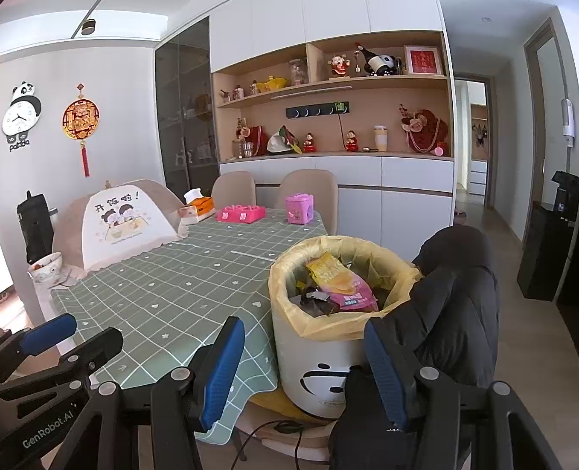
(1) distance from camera to the spot at (443, 324) (cm)?
Solution: Approx. 26 cm
(2) Which sits closer to the camera, the spot at (400, 67) or the spot at (395, 326), in this frame?
Solution: The spot at (395, 326)
(3) how far is the spot at (220, 202) from the spot at (152, 154) in real life
[cm]
Solution: Approx. 119 cm
(4) Estimate the camera's range to the spot at (311, 47). [cm]
Solution: Approx. 136 cm
(5) Depth to the spot at (414, 96), please. [cm]
Solution: Approx. 137 cm
(6) closer one? the spot at (152, 154) / the spot at (220, 202)
Solution: The spot at (220, 202)
(7) Estimate the true distance between the spot at (414, 96) and the spot at (311, 47). [cm]
Solution: Approx. 72 cm
(8) The spot at (400, 67) from the spot at (443, 324), distance (cm)?
Solution: Approx. 159 cm
